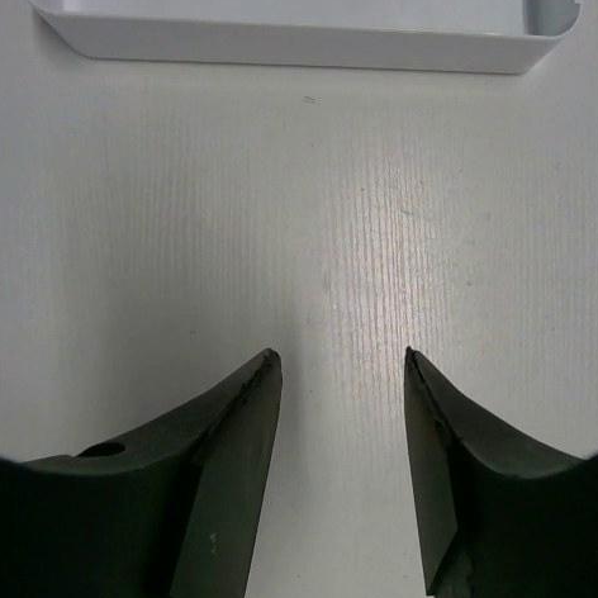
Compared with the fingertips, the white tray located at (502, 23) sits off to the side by 9 cm to the right.
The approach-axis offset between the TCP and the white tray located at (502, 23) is 23 cm.
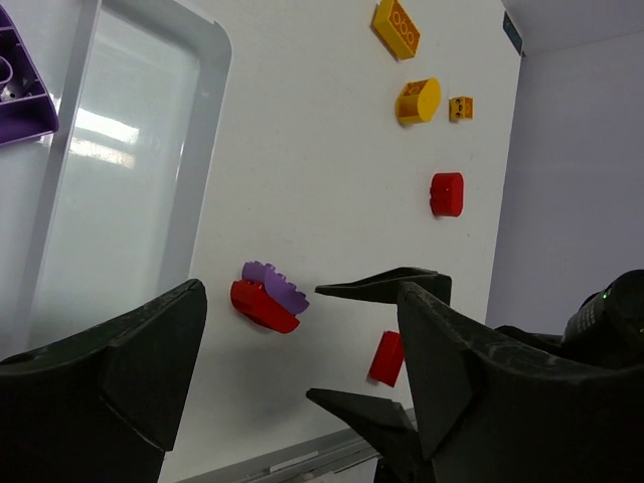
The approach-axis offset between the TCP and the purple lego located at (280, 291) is 10 cm.
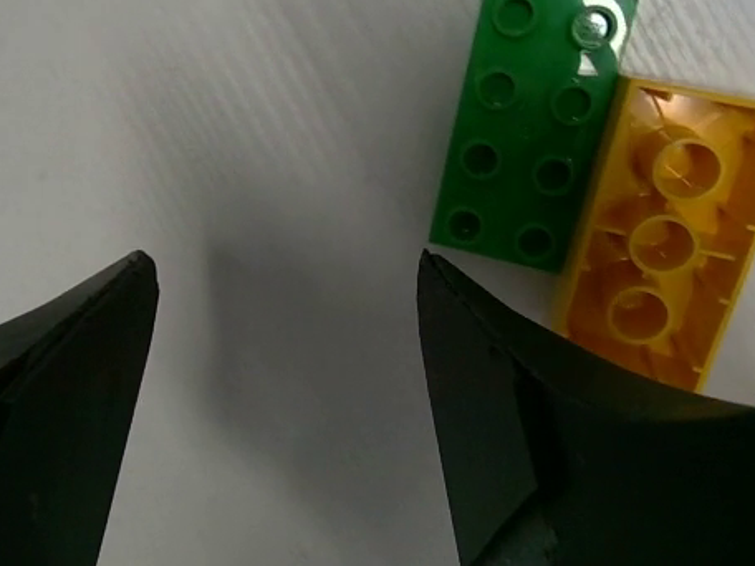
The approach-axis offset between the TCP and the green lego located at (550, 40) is 3 cm.
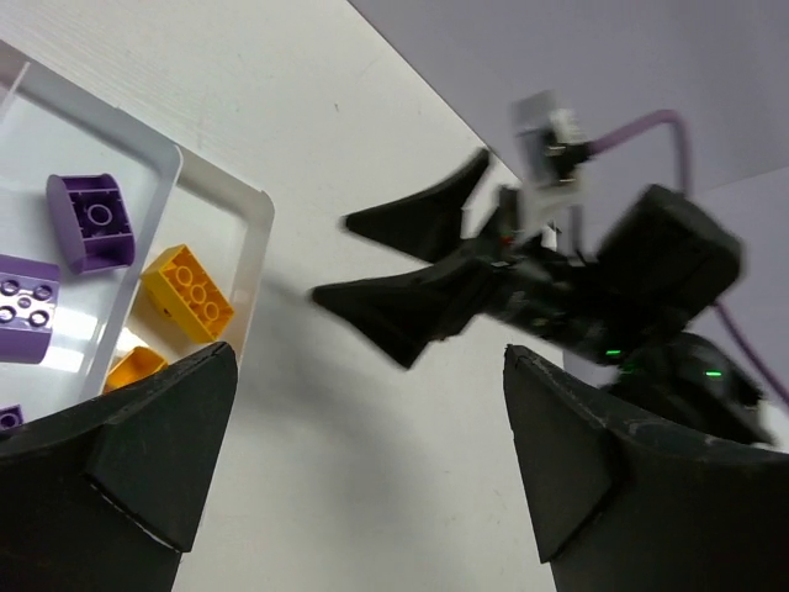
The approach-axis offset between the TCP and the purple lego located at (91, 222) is 14 cm.
